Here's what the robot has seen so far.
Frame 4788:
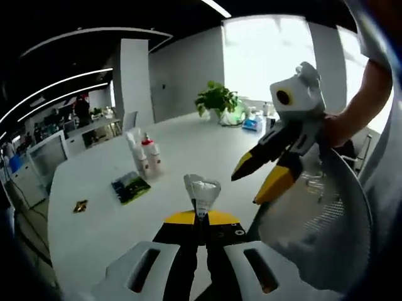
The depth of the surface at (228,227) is 77 millimetres.
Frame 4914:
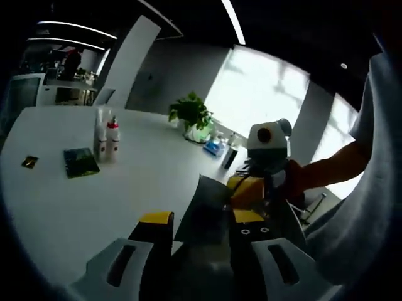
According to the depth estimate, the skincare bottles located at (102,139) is 334 millimetres from the camera.
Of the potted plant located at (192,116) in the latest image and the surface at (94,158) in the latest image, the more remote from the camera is the potted plant located at (192,116) in the latest image.
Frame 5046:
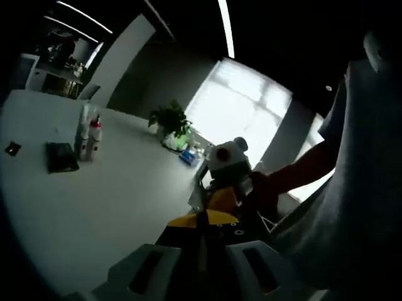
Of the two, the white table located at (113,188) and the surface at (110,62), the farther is the surface at (110,62).
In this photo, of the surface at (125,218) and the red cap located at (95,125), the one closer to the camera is the surface at (125,218).
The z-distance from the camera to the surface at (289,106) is 2206 millimetres.
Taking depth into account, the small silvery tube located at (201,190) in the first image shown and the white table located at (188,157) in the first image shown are 491 millimetres apart.
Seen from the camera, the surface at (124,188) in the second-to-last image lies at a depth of 326 millimetres.
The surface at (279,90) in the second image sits 2041 millimetres from the camera.
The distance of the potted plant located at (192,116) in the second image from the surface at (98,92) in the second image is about 2469 millimetres.
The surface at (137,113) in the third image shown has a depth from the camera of 2802 millimetres.
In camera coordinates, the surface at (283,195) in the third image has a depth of 2201 millimetres.
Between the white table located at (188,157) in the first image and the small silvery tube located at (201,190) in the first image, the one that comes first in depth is the small silvery tube.
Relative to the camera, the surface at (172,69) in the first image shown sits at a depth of 2841 millimetres.
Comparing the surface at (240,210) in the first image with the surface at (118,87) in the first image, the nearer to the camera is the surface at (240,210) in the first image.
